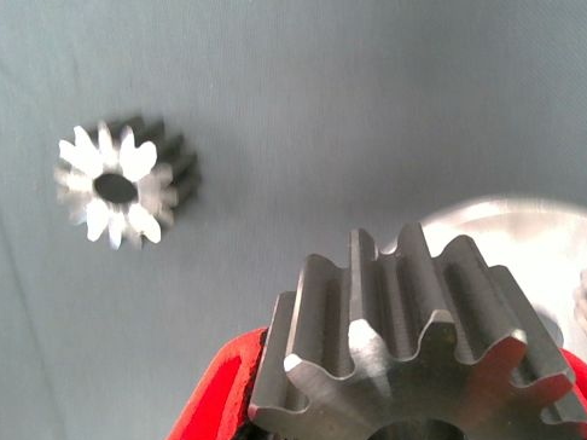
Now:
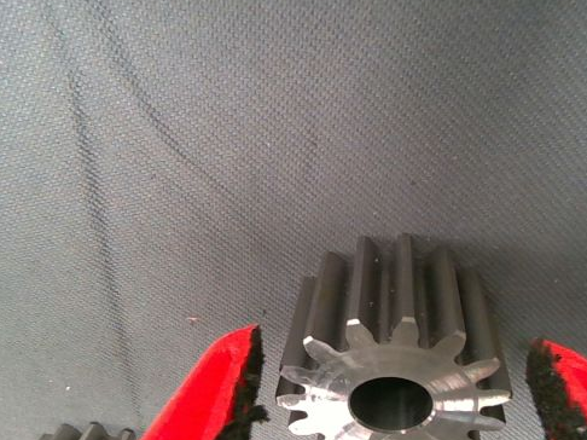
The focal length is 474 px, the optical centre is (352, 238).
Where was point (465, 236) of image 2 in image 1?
[165, 99]
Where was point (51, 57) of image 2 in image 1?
out of view
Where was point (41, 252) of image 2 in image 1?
out of view
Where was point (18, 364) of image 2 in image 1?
out of view
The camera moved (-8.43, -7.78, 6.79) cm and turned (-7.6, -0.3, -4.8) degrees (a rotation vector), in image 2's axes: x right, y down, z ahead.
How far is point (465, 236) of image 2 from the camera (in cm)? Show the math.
Match in image 1: (165, 99)
Lens distortion: small
With the camera's turn undone = (165, 99) rotated by (7.6, 0.3, 4.8) degrees = (174, 12)
Shift in x = 174 - 465 = -291 px
Pixels from centre = 174 - 352 = -178 px
Depth = (focal length · move right - pixels from centre · move ahead) / shift = (474 · (-8.43) - (-178) · 6.79) / (-291) = (-3995.82 - (-1208.62)) / (-291) = -2787.2 / (-291) = 9.6 cm
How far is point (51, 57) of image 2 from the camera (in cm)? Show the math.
Match in image 1: out of view, so can't triangulate
Estimated depth ≈ 8.2 cm
